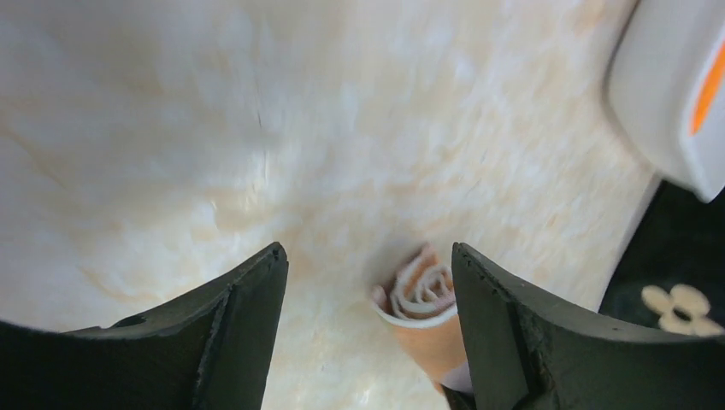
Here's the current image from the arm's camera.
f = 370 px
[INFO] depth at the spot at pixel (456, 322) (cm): 24.0
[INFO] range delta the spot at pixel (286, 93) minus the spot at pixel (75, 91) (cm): 4.6
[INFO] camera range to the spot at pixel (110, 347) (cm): 4.8
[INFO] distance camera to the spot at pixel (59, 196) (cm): 14.1
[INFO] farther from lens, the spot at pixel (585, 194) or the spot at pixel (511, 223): spot at pixel (585, 194)
